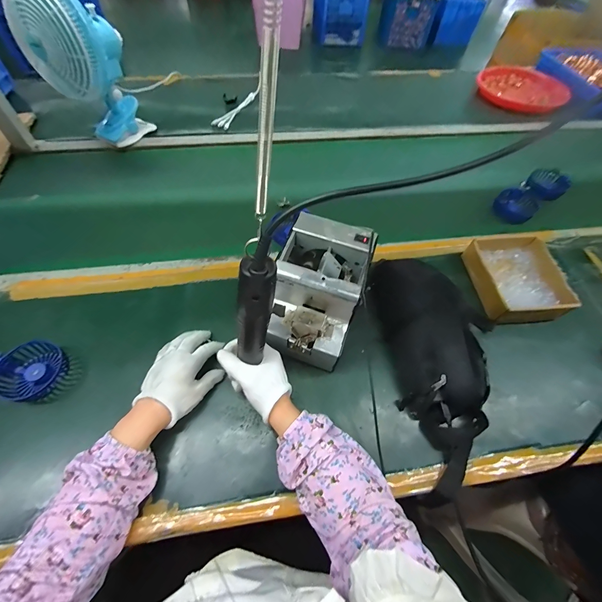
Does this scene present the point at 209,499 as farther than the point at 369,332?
No

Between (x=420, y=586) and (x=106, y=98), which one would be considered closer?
(x=420, y=586)

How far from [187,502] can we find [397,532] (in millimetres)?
256

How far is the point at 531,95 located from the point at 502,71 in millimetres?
130

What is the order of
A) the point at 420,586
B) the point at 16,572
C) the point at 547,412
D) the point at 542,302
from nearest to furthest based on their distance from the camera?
the point at 420,586, the point at 16,572, the point at 547,412, the point at 542,302

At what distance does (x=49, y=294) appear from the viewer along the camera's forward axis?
0.530 m

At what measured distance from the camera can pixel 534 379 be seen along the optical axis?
50.0cm

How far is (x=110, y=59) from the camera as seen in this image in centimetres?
63.6

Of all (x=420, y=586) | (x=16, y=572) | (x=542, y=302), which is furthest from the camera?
(x=542, y=302)

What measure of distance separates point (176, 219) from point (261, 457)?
21.84 inches

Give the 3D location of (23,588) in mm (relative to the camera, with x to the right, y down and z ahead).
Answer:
(-267, 277, 289)

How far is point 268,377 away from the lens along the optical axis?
400 mm

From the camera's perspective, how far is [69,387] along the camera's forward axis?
44.9 cm

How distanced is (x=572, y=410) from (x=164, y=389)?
0.603 meters

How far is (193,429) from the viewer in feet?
1.420

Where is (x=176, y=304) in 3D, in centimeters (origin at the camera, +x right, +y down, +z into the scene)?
(-22.5, 0.6, 54.0)

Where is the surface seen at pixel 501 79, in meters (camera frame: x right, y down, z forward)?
(0.656, -0.725, 0.982)

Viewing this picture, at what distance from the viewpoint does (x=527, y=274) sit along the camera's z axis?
569 mm

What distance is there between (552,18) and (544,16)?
39mm

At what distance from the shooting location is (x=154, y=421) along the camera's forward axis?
0.382 meters

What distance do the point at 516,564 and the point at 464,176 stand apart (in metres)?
1.023

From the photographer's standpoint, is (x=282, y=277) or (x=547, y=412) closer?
(x=282, y=277)

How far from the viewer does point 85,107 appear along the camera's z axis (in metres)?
0.877
